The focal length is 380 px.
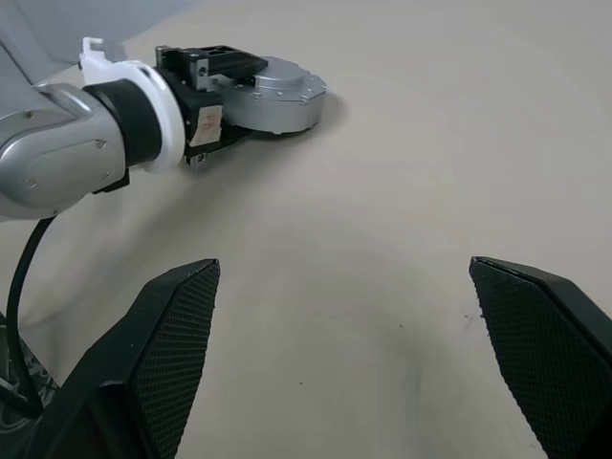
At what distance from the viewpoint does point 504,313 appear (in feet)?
0.283

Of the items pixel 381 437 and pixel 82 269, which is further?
pixel 82 269

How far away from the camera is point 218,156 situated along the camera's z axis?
0.965 feet

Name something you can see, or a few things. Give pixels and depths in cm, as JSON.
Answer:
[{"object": "squat silver puck", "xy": [278, 90], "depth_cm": 26.6}]

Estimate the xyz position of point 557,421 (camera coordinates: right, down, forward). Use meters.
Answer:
(0.046, 0.034, 0.069)

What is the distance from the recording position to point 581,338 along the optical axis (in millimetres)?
62

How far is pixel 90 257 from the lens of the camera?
0.821 feet

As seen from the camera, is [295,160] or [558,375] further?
[295,160]

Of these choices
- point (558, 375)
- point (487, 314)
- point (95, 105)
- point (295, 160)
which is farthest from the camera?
point (295, 160)

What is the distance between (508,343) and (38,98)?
22.0 cm

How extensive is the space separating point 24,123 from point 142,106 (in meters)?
0.059

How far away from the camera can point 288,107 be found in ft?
0.874

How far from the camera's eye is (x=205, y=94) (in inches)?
9.26

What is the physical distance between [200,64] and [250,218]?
10.0 centimetres

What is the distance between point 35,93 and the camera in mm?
183

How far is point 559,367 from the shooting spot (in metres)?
0.068

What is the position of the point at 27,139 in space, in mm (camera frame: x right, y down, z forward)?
(-125, -42, 166)
